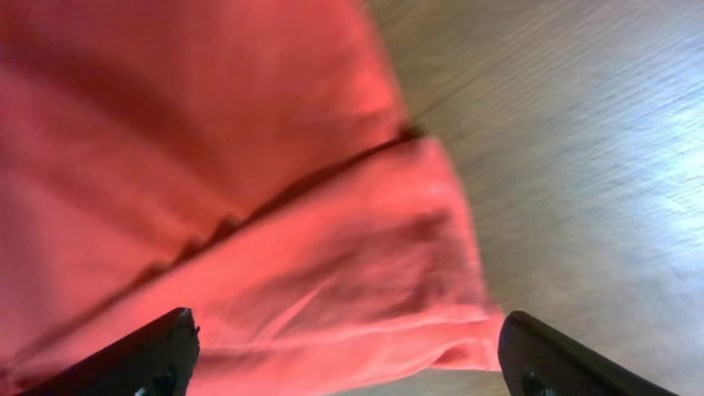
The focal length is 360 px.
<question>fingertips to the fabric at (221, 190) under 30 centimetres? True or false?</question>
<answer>True.</answer>
